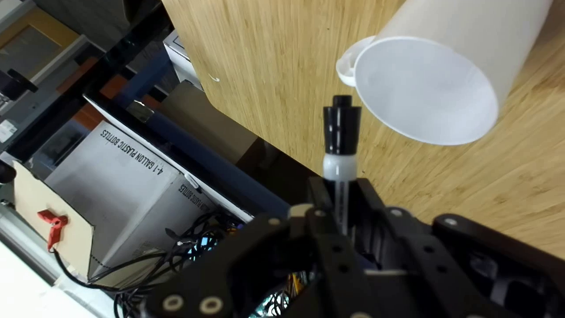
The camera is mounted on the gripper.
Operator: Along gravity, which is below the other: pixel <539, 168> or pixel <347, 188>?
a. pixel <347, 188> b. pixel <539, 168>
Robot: b. pixel <539, 168>
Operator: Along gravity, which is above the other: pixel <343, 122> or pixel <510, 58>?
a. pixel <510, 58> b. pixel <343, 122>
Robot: b. pixel <343, 122>
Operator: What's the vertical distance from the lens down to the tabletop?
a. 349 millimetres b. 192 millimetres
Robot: b. 192 millimetres
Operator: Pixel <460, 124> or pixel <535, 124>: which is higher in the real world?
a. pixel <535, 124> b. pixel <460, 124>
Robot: b. pixel <460, 124>
